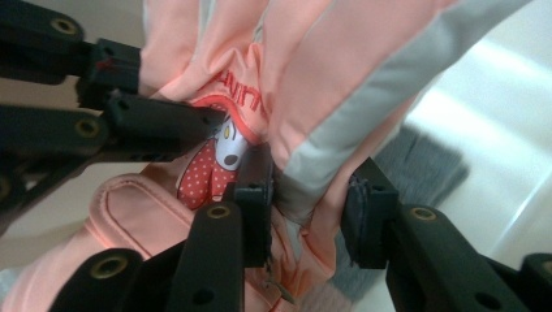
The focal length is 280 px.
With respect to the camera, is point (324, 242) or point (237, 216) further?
point (324, 242)

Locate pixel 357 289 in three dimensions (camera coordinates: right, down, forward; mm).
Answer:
(48, 78, 165)

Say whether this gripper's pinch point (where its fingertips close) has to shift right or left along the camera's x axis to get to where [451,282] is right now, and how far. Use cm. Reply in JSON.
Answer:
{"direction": "right", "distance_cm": 2.1}

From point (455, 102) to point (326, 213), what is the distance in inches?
6.06

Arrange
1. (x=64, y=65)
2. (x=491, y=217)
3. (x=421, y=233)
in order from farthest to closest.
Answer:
(x=491, y=217), (x=64, y=65), (x=421, y=233)

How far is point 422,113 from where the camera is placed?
0.189 meters

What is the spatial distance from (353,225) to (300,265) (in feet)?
0.077

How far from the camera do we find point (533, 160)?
0.172 metres

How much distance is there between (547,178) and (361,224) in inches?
6.65

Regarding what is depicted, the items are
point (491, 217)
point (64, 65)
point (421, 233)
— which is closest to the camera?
point (421, 233)

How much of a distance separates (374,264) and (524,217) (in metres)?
0.152

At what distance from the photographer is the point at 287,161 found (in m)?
0.080

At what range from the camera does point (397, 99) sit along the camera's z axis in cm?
6.1

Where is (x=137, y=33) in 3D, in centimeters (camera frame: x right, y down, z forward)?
(-12.1, -10.7, 24.5)

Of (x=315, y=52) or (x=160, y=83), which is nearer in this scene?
(x=315, y=52)

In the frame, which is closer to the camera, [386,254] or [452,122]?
[386,254]

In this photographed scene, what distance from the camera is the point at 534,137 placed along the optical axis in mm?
174

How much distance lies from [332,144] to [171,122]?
0.166ft

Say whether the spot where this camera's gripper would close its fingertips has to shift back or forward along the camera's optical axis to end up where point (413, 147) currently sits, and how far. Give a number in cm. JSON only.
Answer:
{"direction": "forward", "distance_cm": 5.7}

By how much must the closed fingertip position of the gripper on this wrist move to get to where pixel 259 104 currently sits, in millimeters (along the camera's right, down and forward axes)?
(-14, -22, -26)

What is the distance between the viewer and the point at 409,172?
0.166 metres

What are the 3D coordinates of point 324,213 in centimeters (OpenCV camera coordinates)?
(1.5, 1.8, 8.7)

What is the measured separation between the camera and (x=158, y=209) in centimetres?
9.1

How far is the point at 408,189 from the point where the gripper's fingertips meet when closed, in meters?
0.086

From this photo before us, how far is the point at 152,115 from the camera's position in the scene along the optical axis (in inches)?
3.32

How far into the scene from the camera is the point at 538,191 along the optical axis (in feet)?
0.551

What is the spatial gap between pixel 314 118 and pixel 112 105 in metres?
0.055
